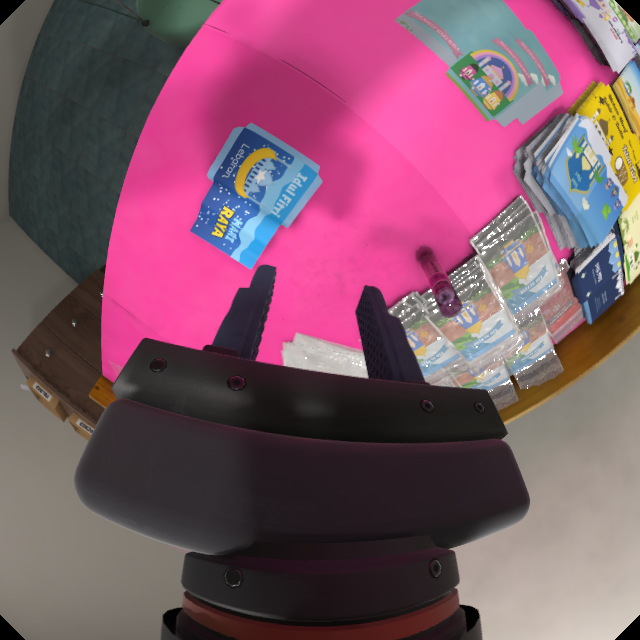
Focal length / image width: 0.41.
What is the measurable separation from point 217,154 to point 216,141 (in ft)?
0.045

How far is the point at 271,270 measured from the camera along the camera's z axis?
0.137 m

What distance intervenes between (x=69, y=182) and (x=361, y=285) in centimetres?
170.7

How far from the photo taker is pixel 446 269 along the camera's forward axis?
0.849 ft

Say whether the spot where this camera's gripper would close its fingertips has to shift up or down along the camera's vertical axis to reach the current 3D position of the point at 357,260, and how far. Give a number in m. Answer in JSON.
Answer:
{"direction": "up", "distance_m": 0.045}

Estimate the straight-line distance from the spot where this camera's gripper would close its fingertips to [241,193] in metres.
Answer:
0.148

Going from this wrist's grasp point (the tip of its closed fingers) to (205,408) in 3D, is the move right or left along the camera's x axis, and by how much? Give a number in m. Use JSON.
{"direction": "left", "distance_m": 0.023}

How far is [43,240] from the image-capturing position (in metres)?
1.076

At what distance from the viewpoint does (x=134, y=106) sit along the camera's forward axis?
635 millimetres

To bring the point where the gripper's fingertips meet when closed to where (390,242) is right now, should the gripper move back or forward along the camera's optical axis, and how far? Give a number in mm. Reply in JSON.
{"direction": "forward", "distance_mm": 98}

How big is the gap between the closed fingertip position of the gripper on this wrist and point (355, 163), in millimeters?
137

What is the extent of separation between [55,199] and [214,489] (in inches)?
77.61

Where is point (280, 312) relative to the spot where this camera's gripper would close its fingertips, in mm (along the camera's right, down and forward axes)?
(-48, 8, 172)

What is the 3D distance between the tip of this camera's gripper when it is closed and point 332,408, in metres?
0.100

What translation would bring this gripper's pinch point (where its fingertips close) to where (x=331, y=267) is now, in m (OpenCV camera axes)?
(0.014, -0.039, 0.124)

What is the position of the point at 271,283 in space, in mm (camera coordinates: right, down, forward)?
(-24, -18, 127)

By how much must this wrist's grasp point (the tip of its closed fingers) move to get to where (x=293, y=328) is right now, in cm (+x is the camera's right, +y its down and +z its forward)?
(-3.3, 2.8, 18.6)

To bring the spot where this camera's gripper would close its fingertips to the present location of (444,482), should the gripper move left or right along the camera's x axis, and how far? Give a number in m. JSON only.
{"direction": "right", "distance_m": 0.029}

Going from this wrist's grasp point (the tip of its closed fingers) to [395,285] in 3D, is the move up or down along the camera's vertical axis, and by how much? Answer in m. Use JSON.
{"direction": "up", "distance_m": 0.021}

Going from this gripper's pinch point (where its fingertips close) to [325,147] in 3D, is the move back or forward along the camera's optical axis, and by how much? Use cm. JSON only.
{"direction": "forward", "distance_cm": 4.6}
